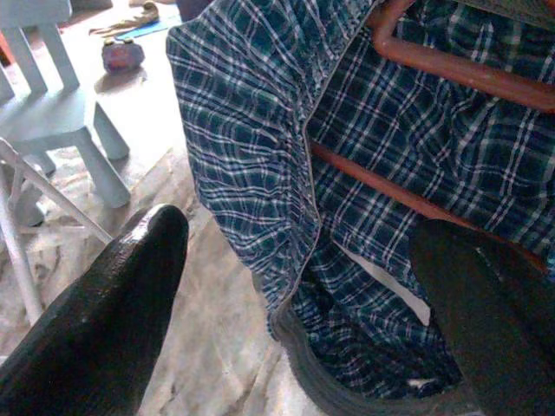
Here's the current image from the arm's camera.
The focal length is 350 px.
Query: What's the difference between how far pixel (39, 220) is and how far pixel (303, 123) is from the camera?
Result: By about 835 mm.
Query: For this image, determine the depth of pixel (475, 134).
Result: Somewhere near 140 mm.
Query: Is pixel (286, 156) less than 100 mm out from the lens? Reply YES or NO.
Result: NO.
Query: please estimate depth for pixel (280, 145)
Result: 183 mm from the camera.
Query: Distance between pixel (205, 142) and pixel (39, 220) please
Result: Around 1010 mm, point to point.
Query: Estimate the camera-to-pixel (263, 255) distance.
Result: The depth is 249 mm.
